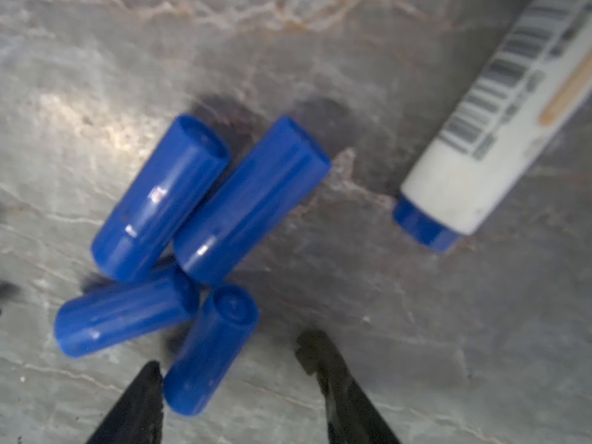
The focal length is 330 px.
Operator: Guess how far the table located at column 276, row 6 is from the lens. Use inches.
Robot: It's 2.2 in away.
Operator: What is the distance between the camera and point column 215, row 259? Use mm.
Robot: Somewhere near 66 mm.
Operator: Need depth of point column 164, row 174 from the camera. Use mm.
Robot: About 58 mm.
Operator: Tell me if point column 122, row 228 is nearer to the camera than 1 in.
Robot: No.
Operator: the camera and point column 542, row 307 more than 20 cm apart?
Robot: No.
